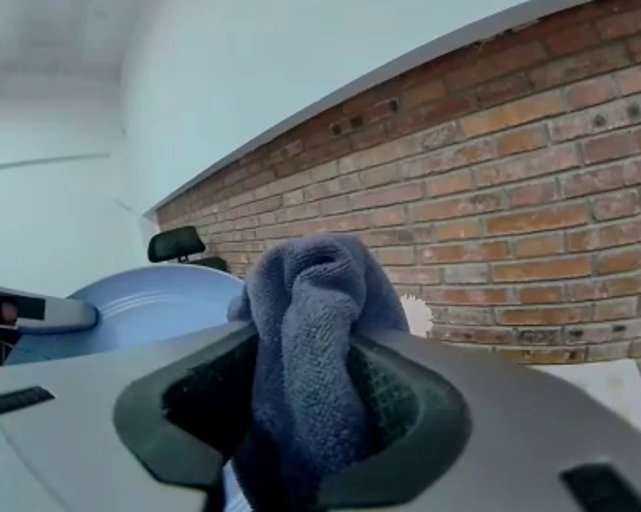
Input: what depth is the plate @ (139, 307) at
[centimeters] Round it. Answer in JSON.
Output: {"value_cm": 22}
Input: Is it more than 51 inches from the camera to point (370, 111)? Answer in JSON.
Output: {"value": false}
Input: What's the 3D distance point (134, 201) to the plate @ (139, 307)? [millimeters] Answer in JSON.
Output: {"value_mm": 2793}
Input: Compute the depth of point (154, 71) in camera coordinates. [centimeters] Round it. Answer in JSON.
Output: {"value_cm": 126}
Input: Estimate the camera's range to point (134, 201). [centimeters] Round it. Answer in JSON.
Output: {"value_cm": 226}
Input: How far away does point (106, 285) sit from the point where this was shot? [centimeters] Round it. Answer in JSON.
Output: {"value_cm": 21}
